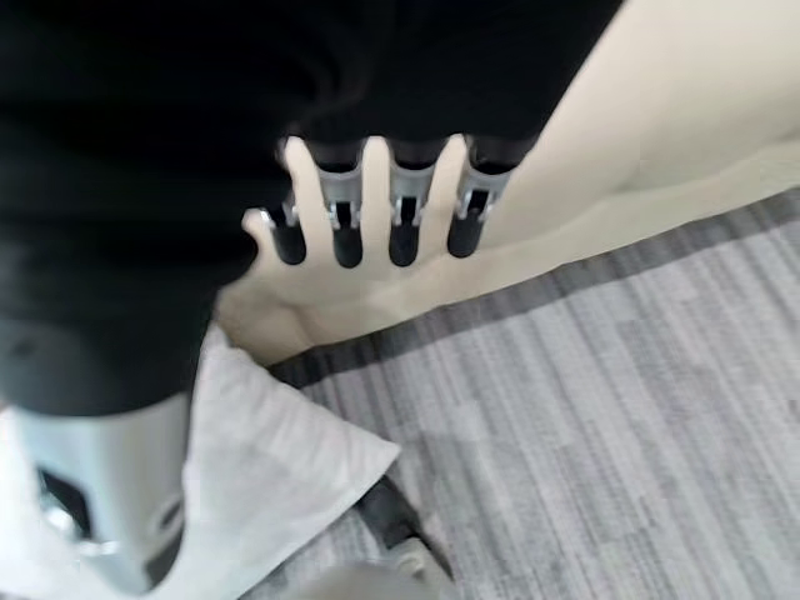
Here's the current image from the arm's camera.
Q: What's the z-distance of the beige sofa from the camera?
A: ~0.355 m
